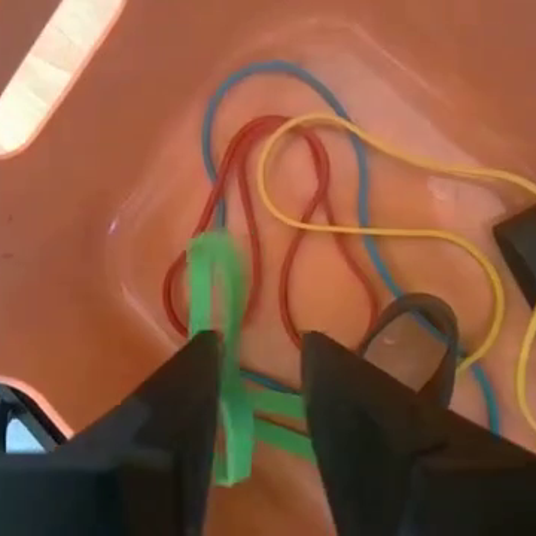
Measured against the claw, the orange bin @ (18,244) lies left.
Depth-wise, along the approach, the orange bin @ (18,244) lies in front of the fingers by 2.4 centimeters.
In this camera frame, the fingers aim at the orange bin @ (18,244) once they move up.
